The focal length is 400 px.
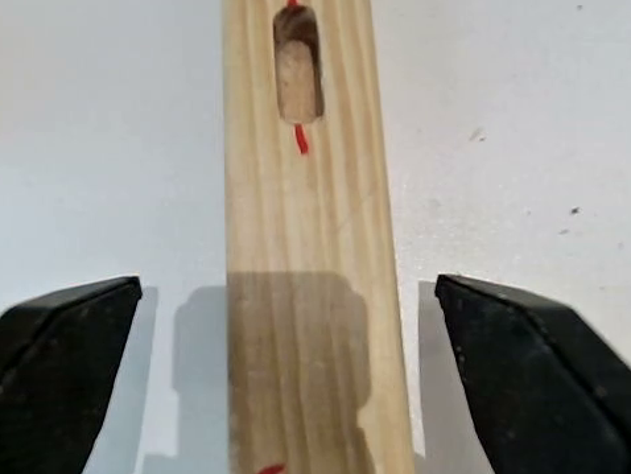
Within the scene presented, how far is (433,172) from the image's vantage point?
0.400ft

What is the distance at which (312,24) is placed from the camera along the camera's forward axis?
0.108 m

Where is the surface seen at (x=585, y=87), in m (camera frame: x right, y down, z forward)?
(0.079, -0.044, 0.127)

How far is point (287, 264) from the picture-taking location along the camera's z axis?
0.092m

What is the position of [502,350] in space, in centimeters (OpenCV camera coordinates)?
(3.5, 2.1, 7.6)

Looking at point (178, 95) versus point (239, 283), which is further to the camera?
point (178, 95)

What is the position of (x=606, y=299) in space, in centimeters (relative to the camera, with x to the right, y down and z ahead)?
(7.9, 1.7, 11.4)

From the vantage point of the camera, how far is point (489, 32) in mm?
130

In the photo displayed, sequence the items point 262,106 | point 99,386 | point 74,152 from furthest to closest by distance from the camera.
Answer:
point 74,152
point 262,106
point 99,386

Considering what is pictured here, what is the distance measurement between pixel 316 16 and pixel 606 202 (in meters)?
0.095

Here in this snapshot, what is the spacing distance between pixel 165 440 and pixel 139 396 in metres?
0.015

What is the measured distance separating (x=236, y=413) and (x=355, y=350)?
2.9cm

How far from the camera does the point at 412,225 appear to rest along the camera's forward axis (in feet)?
0.390

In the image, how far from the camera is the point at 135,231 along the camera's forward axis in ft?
0.403

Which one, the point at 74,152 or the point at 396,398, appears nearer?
the point at 396,398

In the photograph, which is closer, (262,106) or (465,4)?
(262,106)

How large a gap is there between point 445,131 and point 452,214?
0.083ft

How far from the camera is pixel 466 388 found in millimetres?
90

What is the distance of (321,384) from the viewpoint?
0.086m

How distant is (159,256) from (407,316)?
77 mm

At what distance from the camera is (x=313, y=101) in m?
0.107

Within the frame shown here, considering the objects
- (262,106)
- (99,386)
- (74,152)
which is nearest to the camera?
(99,386)

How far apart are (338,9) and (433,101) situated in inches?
1.53
